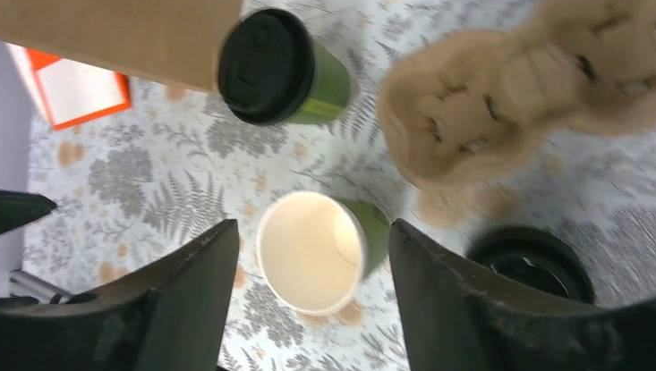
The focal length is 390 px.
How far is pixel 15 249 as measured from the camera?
0.713 metres

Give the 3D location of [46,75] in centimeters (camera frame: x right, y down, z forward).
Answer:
(-45.1, -17.7, 59.6)

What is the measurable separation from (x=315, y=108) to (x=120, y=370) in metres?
0.272

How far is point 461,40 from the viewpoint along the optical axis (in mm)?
271

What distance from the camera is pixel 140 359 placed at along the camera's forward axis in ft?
0.224

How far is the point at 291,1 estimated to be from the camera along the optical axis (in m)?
0.413

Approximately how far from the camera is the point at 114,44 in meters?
0.334

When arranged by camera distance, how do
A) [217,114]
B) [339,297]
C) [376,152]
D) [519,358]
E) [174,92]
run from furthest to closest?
[174,92], [217,114], [376,152], [339,297], [519,358]

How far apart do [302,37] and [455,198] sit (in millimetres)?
184

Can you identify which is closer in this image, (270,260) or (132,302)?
(132,302)

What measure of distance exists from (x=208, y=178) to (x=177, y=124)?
0.297 feet

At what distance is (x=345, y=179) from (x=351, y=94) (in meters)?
0.083

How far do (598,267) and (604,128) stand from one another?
0.116m

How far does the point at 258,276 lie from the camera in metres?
0.438

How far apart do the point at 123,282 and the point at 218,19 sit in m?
0.397

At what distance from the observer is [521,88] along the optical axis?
254 millimetres

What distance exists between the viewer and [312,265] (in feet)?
1.020

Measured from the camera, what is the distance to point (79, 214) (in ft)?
1.991

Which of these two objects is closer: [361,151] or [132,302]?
[132,302]

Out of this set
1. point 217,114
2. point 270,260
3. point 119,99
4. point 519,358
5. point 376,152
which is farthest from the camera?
point 119,99

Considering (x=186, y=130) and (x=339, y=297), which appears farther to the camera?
(x=186, y=130)

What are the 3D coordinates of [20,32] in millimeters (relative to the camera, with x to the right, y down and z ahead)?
(-231, -115, 277)

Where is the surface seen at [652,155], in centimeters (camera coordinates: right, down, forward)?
(22.6, -2.1, 27.5)
